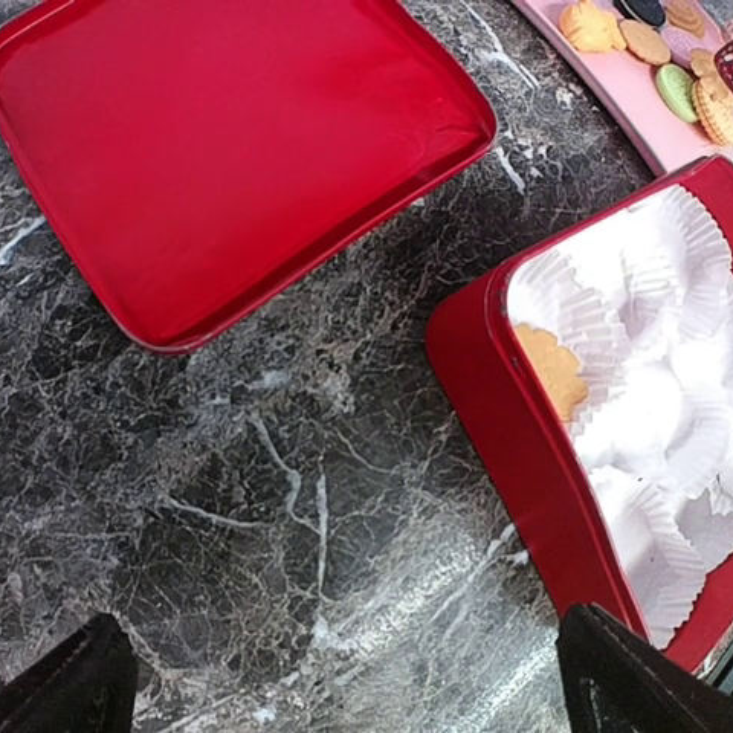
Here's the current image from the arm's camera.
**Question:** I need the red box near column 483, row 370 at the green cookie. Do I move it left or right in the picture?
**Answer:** Right.

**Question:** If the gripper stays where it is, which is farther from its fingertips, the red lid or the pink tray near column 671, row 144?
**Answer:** The pink tray.

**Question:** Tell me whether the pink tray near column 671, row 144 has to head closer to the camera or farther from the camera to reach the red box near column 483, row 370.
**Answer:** Closer.

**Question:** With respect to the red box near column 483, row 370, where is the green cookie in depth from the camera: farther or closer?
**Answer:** Farther.

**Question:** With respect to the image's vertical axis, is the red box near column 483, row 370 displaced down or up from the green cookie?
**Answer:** Down.

